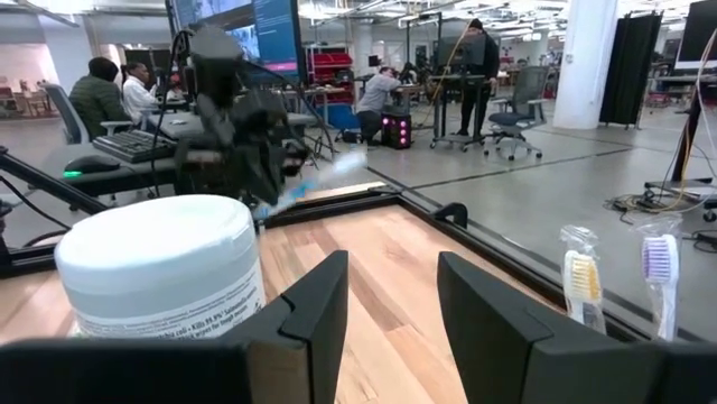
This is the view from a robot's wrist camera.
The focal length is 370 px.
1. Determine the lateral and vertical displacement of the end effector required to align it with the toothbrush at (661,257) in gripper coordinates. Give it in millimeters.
right 178 mm / down 54 mm
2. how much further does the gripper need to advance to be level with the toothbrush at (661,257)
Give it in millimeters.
~102 mm
